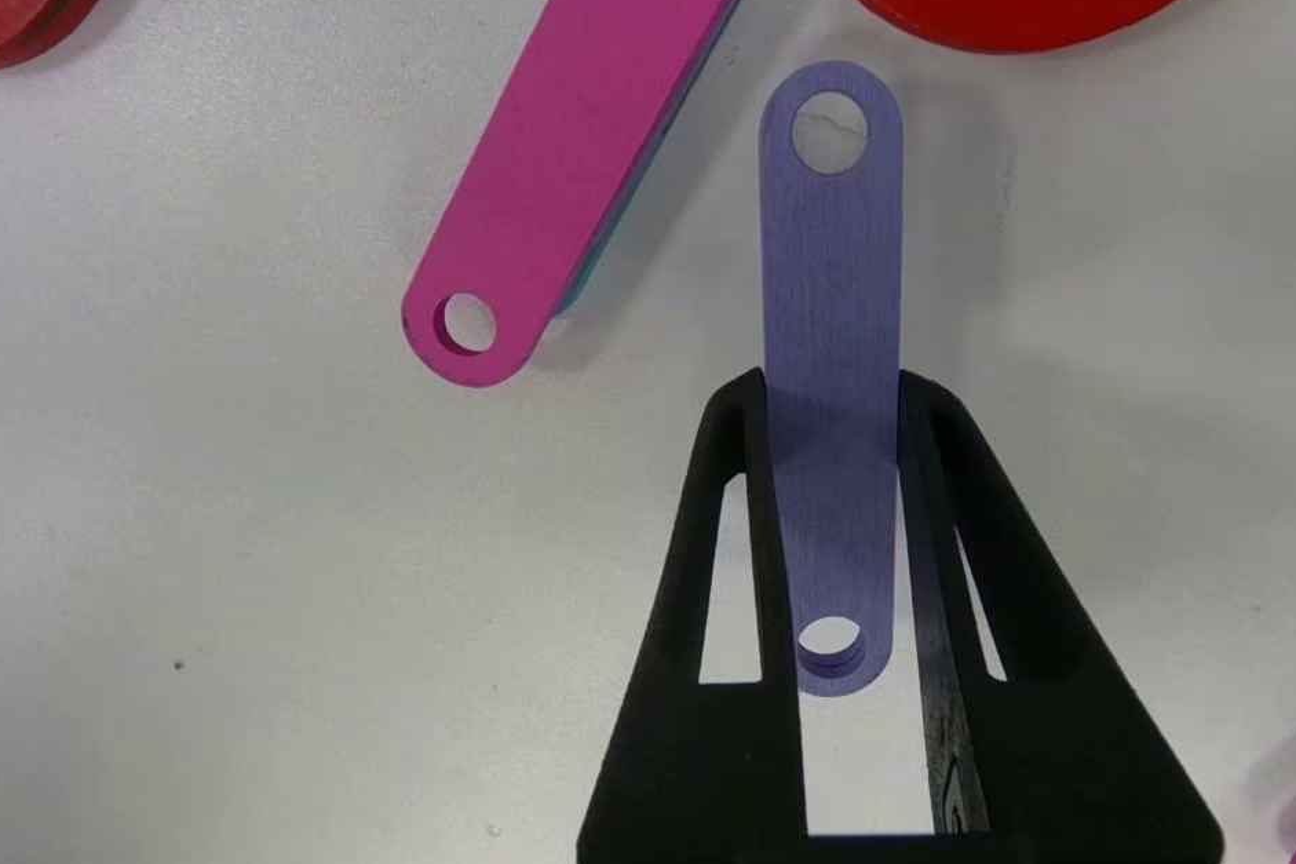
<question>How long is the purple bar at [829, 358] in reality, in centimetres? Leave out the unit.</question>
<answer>9.1</answer>
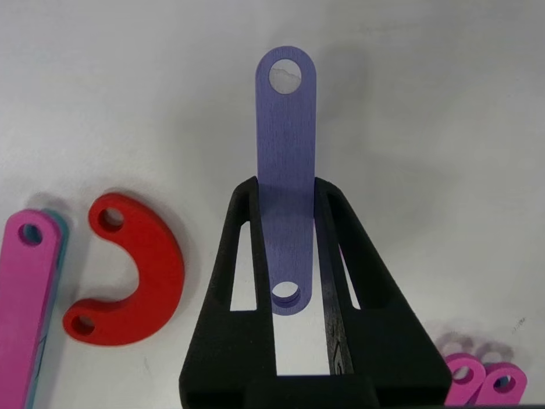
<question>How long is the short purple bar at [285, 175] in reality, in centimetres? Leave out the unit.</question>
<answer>9.1</answer>
